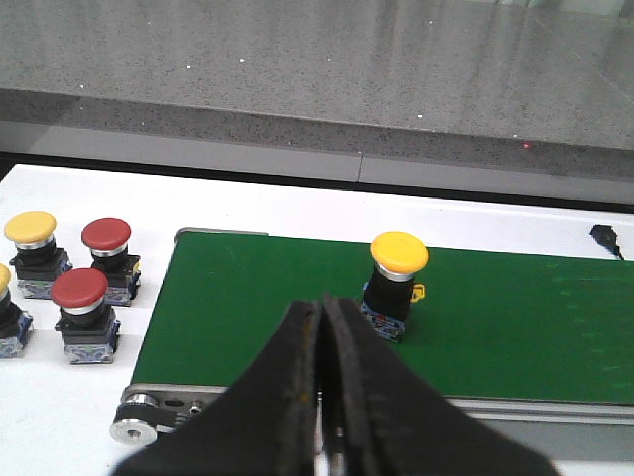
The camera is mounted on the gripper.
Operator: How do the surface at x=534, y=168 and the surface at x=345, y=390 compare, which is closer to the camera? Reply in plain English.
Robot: Between the surface at x=534, y=168 and the surface at x=345, y=390, the one closer to the camera is the surface at x=345, y=390.
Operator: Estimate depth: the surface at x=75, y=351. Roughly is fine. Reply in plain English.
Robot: The surface at x=75, y=351 sits 15 inches from the camera.
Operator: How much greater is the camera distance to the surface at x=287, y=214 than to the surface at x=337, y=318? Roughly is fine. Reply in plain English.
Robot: Compared with the surface at x=337, y=318, the surface at x=287, y=214 is farther from the lens by 18 inches.
